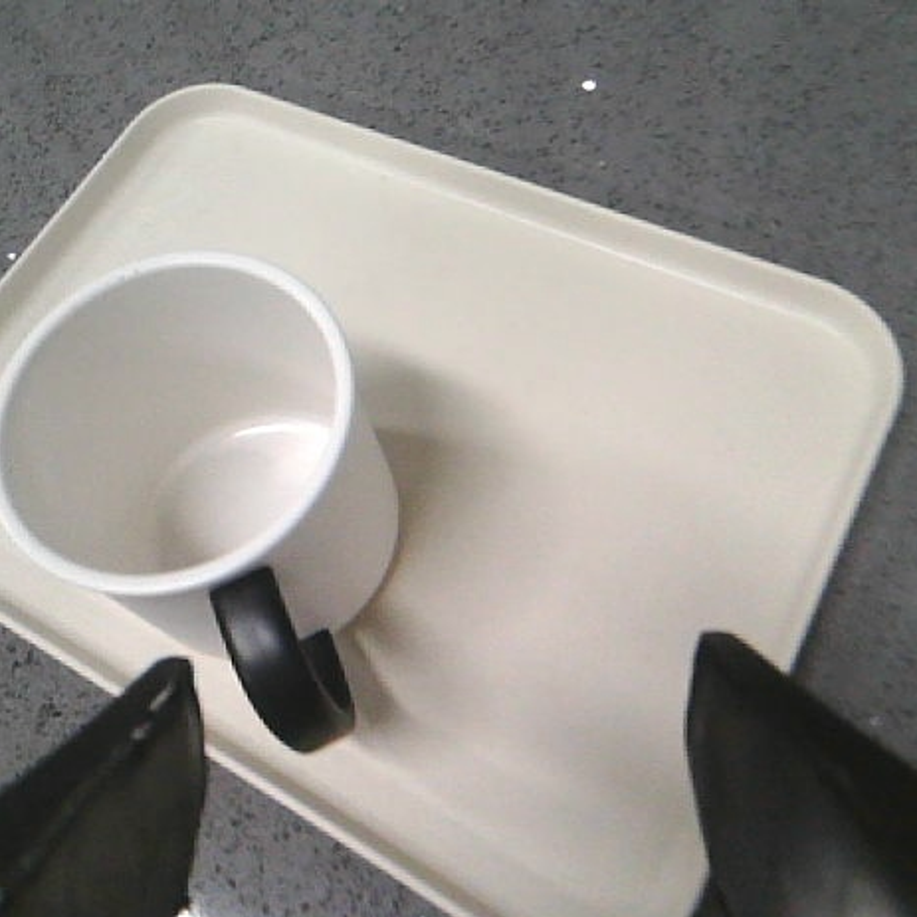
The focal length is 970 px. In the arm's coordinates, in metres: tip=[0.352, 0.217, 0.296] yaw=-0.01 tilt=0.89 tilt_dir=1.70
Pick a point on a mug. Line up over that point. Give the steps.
Mug: at (185, 460)
Going straight down, the gripper lands at: (568, 883)
Gap right in the image ≈ -0.114 m
Gap up in the image ≈ 0.128 m
Image right, in the arm's axes = (cos(yaw), sin(yaw)) = (cos(-0.01), sin(-0.01)) = (1.000, -0.010)
Image up, in the arm's axes = (-sin(yaw), cos(yaw)) = (0.010, 1.000)
Move = gap right × image right + gap up × image up = -0.114 × (1.000, -0.010) + 0.128 × (0.010, 1.000) = (-0.113, 0.129) m
Target = tip + move = (0.352, 0.217) + (-0.113, 0.129) = (0.239, 0.346) m
Length of the move = √((-0.113)² + 0.129²) = 0.171 m
Already lined up (within 0.02 m)? 0.171 ≥ 0.02, so no
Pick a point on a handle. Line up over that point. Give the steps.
Handle: at (294, 682)
Going straight down, the gripper lands at: (568, 883)
Gap right in the image ≈ -0.055 m
Gap up in the image ≈ 0.036 m
Image right, in the arm's axes = (cos(yaw), sin(yaw)) = (cos(-0.01), sin(-0.01)) = (1.000, -0.010)
Image up, in the arm's axes = (-sin(yaw), cos(yaw)) = (0.010, 1.000)
Move = gap right × image right + gap up × image up = -0.055 × (1.000, -0.010) + 0.036 × (0.010, 1.000) = (-0.055, 0.037) m
Target = tip + move = (0.352, 0.217) + (-0.055, 0.037) = (0.297, 0.254) m
Length of the move = √((-0.055)² + 0.037²) = 0.066 m
Already lined up (within 0.02 m)? 0.066 ≥ 0.02, so no
